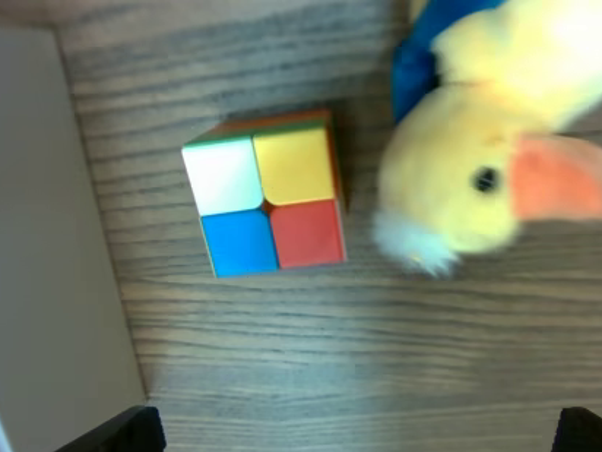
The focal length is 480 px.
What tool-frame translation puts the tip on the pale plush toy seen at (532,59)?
1.9 inches to the right, then 2.7 inches up, then 2.7 inches forward
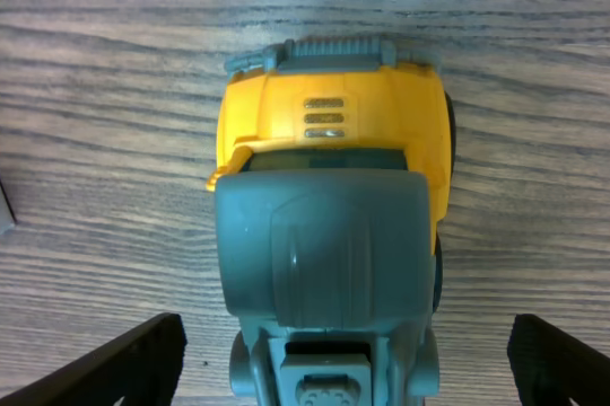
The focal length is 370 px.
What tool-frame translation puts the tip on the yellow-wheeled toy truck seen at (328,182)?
0.1 inches to the left, then 1.9 inches up, then 0.5 inches back
